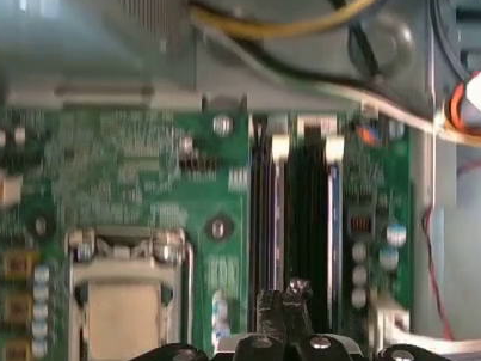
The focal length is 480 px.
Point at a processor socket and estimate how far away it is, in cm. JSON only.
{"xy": [124, 304], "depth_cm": 19.4}
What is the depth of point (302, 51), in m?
0.213
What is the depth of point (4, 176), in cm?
20.0
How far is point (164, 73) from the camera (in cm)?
15.2
